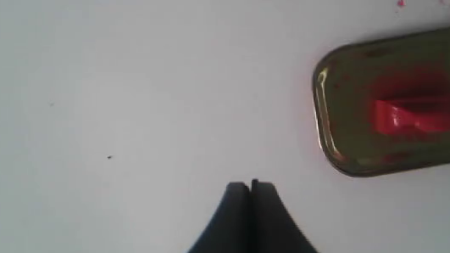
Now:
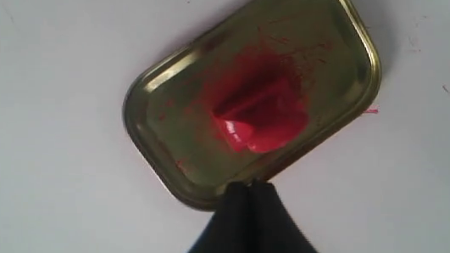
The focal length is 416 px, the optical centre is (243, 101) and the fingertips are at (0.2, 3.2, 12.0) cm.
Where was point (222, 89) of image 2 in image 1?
[392, 85]
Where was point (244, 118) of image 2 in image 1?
[408, 108]
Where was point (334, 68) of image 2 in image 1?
out of view
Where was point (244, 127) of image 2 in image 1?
[406, 115]
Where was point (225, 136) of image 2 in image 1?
[381, 120]
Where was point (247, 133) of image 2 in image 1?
[406, 120]
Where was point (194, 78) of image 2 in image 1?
[374, 67]
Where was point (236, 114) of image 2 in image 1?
[401, 104]
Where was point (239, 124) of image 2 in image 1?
[403, 111]
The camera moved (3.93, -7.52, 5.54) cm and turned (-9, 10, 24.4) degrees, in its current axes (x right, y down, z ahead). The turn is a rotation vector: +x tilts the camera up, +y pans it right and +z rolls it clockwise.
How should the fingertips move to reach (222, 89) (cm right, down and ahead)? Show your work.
In image 1: (392, 85)
Lens distortion: small
Corrected for the turn = (392, 85) rotated by (9, -10, -24.4) degrees = (286, -22)
Disparity in y = -22 - 89 = -111 px
Pixels from centre = -22 - 101 = -123 px
Depth = (focal length * move down - pixels from centre * move ahead) / disparity = (416 * (-7.52) - (-123) * 5.54) / (-111) = (-3128.32 - (-681.42)) / (-111) = -2446.9 / (-111) = 22.0 cm
Right of the camera = (x - centre x) * depth / focal length = (222 - 243) * 22.0 / 416 = -1.1 cm
Down from the camera = (y - centre y) * depth / focal length = (89 - 101) * 22.0 / 416 = -0.6 cm
From the fingertips = (right, down, depth) - fingertips = (-1.1, -0.6, 22.0) - (0.2, 3.2, 12.0) = (-1.3, -3.8, 10.0) cm
If I closed now, would that point be between the fingertips? no
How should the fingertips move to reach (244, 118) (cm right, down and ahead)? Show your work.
In image 1: (408, 108)
Lens distortion: small
Corrected for the turn = (408, 108) rotated by (9, -10, -24.4) degrees = (308, -7)
Disparity in y = -7 - 118 = -125 px
Pixels from centre = -7 - 101 = -108 px
Depth = (focal length * move down - pixels from centre * move ahead) / disparity = (416 * (-7.52) - (-108) * 5.54) / (-125) = (-3128.32 - (-598.32)) / (-125) = -2530 / (-125) = 20.2 cm
Right of the camera = (x - centre x) * depth / focal length = (244 - 243) * 20.2 / 416 = 0.0 cm
Down from the camera = (y - centre y) * depth / focal length = (118 - 101) * 20.2 / 416 = 0.8 cm
From the fingertips = (right, down, depth) - fingertips = (0.0, 0.8, 20.2) - (0.2, 3.2, 12.0) = (-0.2, -2.4, 8.2) cm
If I closed now, would that point be between the fingertips? no
